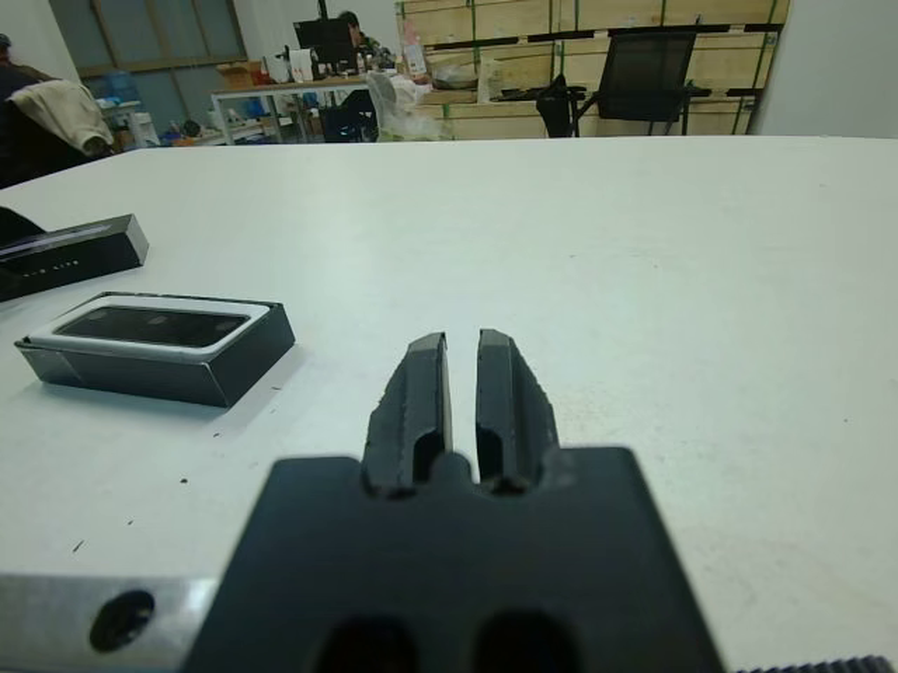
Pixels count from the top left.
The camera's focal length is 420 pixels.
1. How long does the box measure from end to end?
around 111 mm
